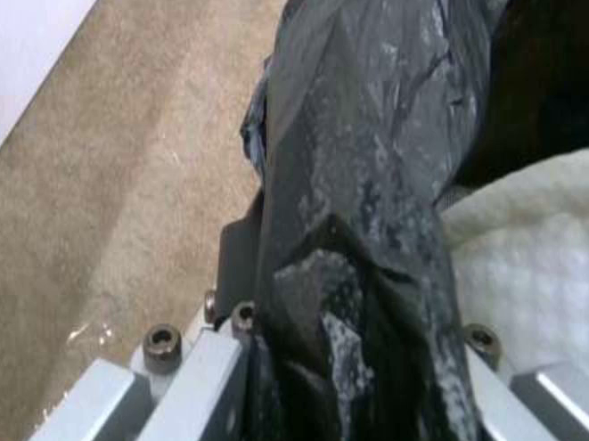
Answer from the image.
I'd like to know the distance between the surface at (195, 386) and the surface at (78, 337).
41.3 cm

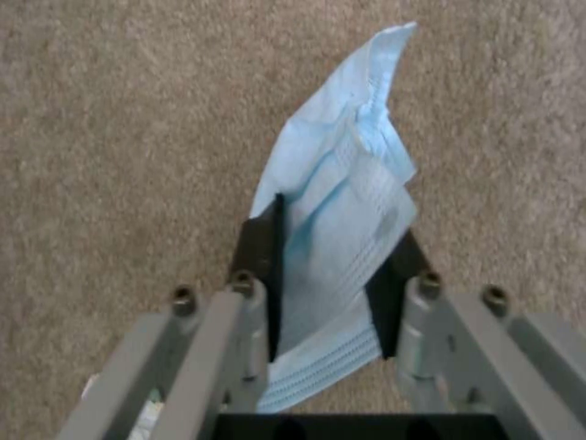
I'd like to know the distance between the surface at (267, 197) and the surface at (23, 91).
12.6 cm

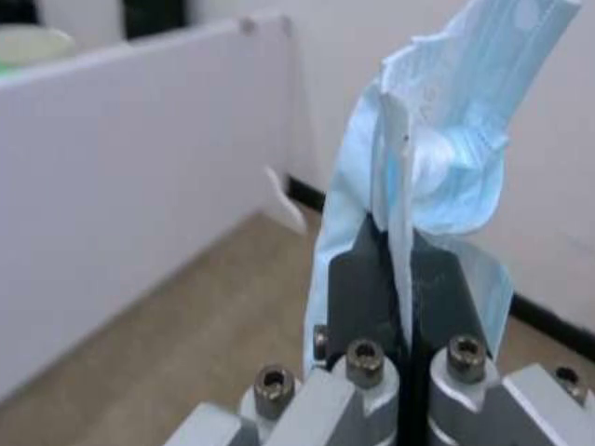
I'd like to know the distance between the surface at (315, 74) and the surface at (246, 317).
52.4 cm

